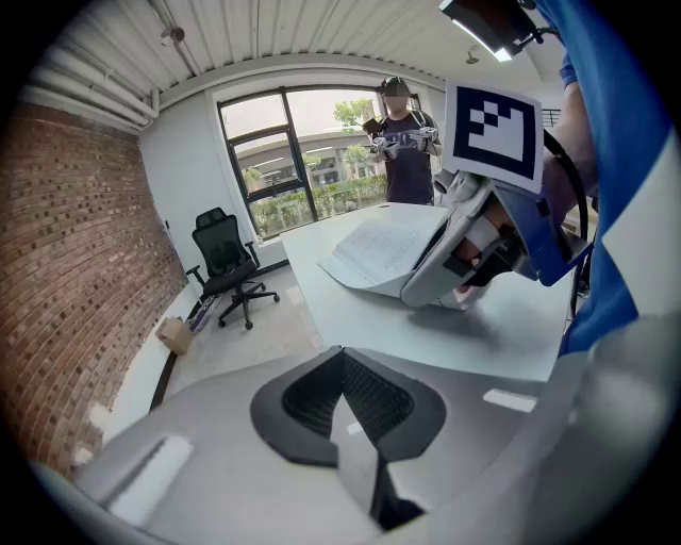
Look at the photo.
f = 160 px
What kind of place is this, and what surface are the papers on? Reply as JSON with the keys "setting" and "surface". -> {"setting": "indoor room", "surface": "white table"}
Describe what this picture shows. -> A fisheye view from a gripper shows a room with a white table holding papers, another gripper device with a square black-and-white marker, an office chair, a brick wall, and a person standing near a window.
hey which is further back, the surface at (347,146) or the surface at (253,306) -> the surface at (347,146)
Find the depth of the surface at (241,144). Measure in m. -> 1.7 m
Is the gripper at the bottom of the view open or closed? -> It looks open.
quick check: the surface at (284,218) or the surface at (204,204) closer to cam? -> the surface at (204,204)
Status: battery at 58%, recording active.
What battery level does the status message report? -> The battery level is reported as 58%.
